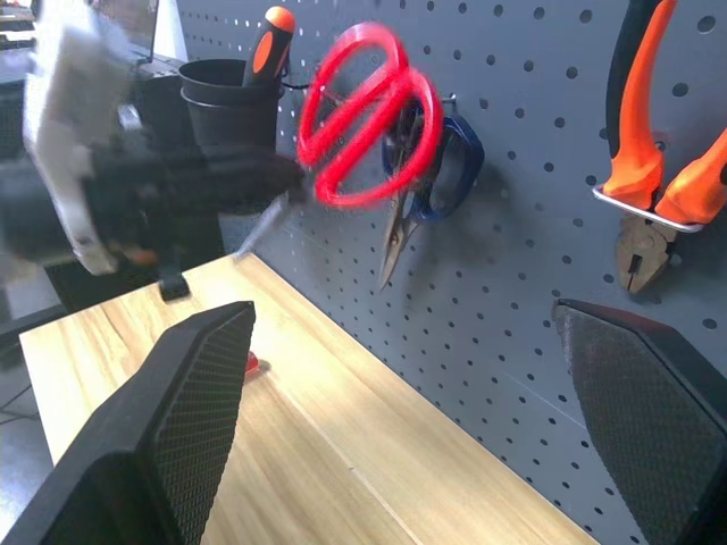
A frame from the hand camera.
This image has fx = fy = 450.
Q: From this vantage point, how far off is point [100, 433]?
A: Approximately 60 mm.
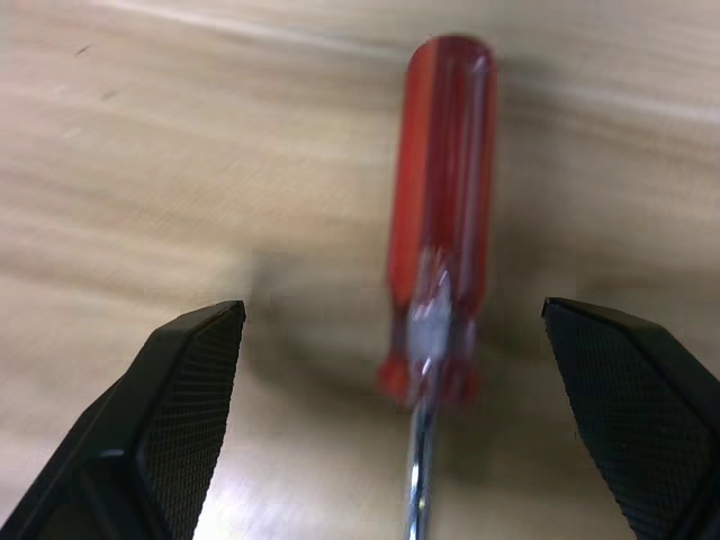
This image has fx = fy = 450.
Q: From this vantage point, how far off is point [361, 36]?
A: Approximately 120 mm.
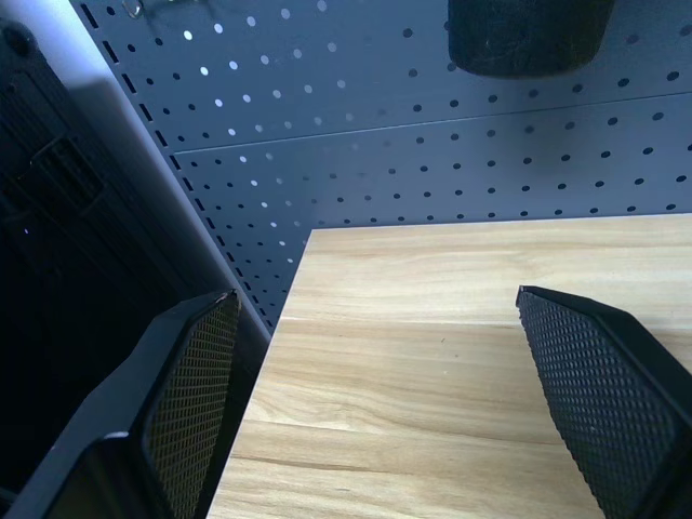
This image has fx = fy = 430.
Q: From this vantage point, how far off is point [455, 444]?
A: Approximately 238 mm.
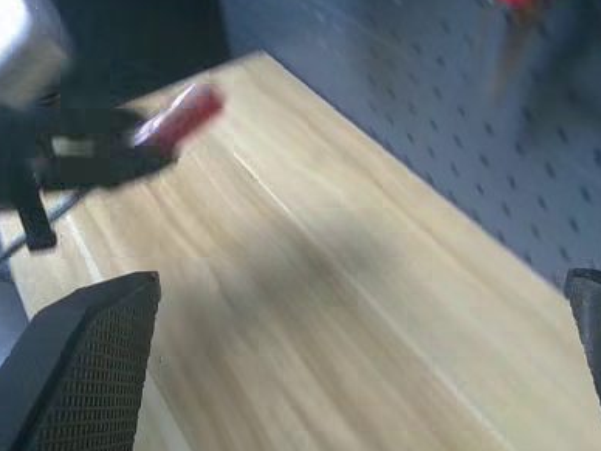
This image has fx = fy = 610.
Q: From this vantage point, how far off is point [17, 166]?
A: Approximately 292 mm.
